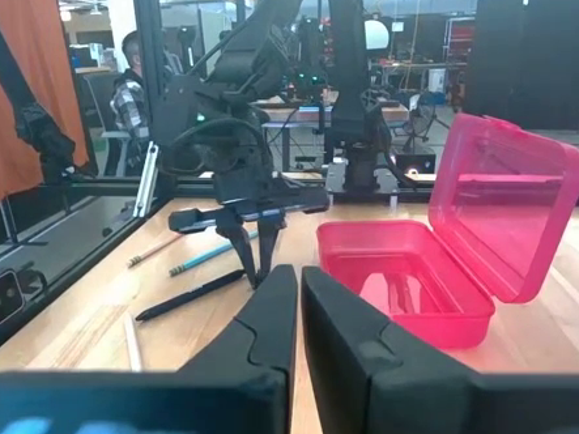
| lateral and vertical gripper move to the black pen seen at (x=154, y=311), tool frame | Left: 11.3 cm and down: 17.7 cm. |
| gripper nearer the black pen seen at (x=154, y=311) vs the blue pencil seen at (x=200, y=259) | The black pen. |
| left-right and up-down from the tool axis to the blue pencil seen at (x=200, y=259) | Left: 8.2 cm and down: 17.6 cm. |
